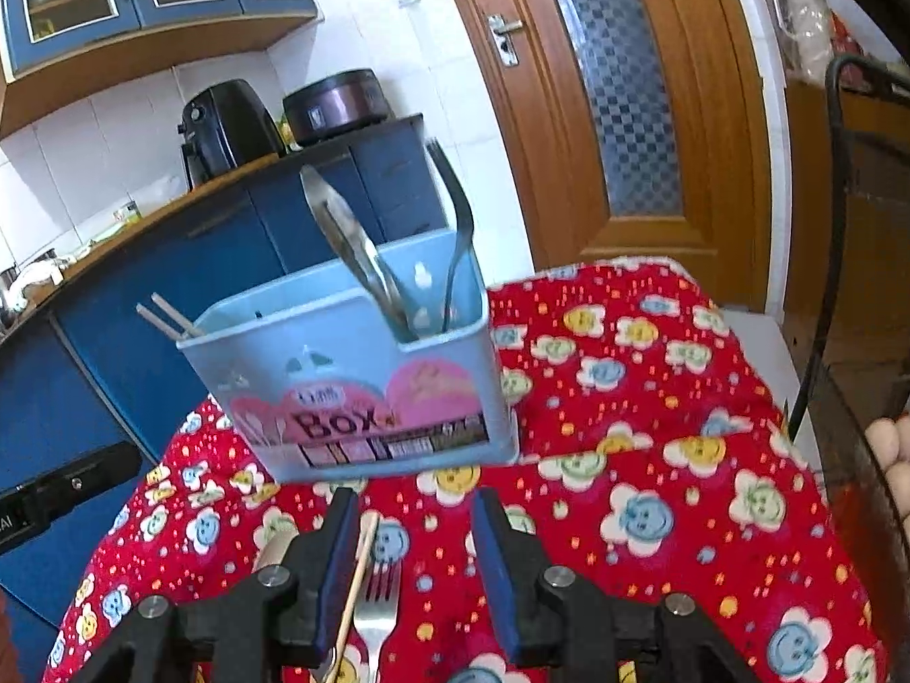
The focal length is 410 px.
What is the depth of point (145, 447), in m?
0.61
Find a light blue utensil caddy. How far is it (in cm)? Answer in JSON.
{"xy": [301, 332], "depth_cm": 20.6}
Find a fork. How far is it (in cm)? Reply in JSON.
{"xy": [376, 605], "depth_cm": 19.7}
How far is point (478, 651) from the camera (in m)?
0.17
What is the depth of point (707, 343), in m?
0.27
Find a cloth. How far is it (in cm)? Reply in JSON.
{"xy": [656, 475], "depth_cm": 19.4}
